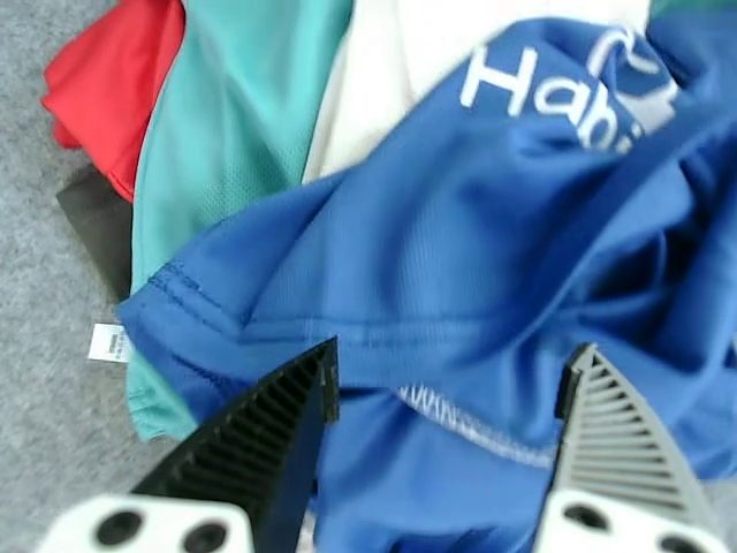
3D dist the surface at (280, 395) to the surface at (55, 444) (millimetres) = 169
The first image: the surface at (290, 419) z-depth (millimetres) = 104
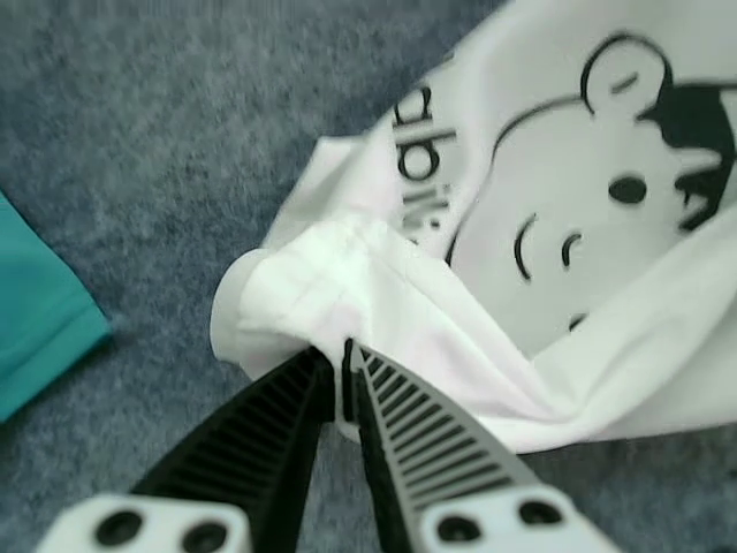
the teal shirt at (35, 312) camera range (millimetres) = 173
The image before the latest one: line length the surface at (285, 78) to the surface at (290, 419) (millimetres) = 146
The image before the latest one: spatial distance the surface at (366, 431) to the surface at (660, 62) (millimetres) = 184
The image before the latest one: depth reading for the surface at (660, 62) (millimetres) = 210
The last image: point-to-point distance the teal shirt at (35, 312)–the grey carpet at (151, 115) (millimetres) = 77
